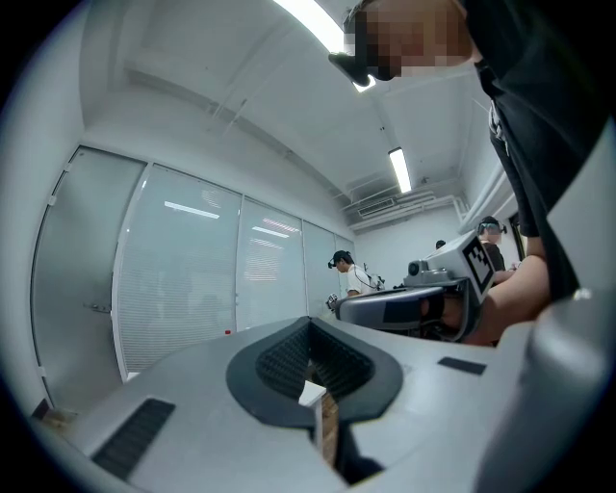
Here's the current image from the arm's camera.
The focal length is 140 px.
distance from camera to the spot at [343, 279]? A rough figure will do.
3.28 metres.

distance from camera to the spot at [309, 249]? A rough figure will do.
2.60 metres.

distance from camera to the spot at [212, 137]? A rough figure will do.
1.55 metres.

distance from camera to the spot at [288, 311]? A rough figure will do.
1.90 metres.

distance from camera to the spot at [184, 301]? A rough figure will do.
1.04 metres.

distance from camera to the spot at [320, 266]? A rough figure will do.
2.73 metres.

